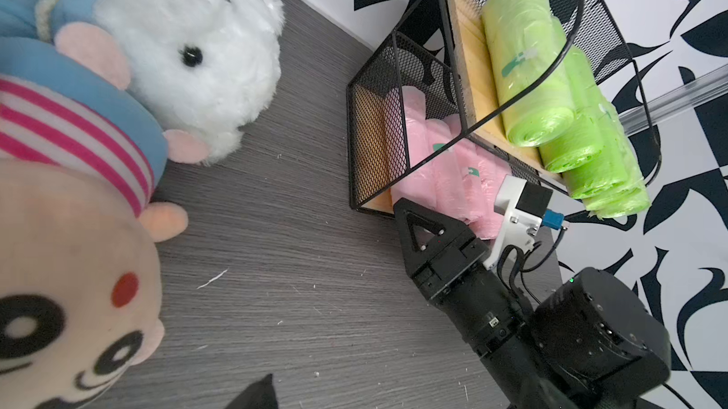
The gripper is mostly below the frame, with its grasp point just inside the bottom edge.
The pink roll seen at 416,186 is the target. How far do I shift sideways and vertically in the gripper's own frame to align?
2.7 centimeters to the right and 2.6 centimeters down

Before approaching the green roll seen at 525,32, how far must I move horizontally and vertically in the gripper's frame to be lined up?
10.9 centimeters to the right and 11.0 centimeters up

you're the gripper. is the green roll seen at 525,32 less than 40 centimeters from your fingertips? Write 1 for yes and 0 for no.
1

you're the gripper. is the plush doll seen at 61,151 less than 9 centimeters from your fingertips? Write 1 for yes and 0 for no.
0

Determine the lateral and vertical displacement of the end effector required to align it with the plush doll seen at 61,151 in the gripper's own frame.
15.2 centimeters to the left and 5.5 centimeters up

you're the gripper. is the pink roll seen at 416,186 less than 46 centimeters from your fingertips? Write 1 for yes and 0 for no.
1

